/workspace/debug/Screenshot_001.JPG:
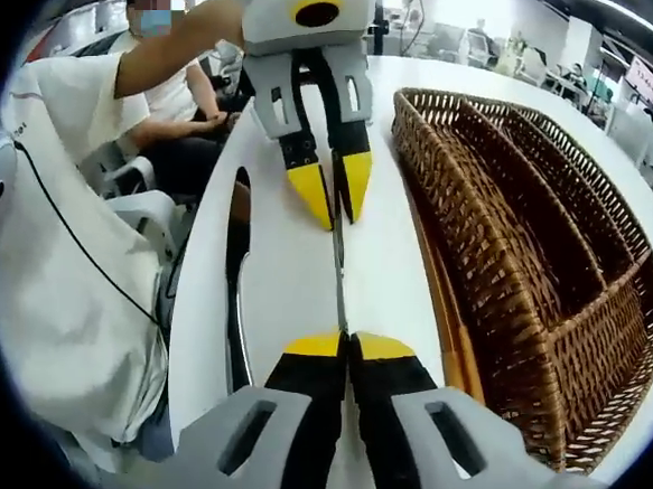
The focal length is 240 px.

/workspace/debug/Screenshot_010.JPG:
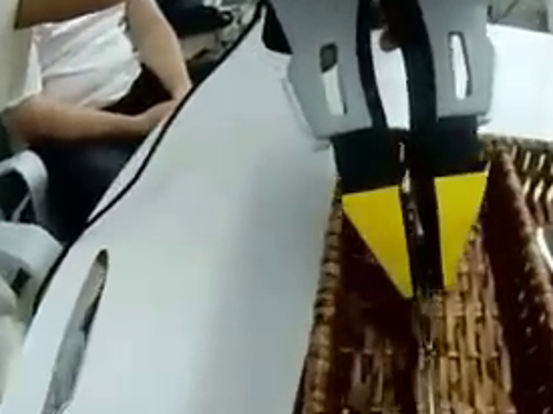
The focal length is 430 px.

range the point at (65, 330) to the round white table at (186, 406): 10.0 cm
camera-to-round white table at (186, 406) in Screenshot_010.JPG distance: 17.8 cm
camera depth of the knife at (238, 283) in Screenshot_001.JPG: 14.8 cm
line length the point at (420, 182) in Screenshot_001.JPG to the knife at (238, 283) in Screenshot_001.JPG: 15.7 cm
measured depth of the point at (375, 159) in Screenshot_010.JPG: 15.0 cm
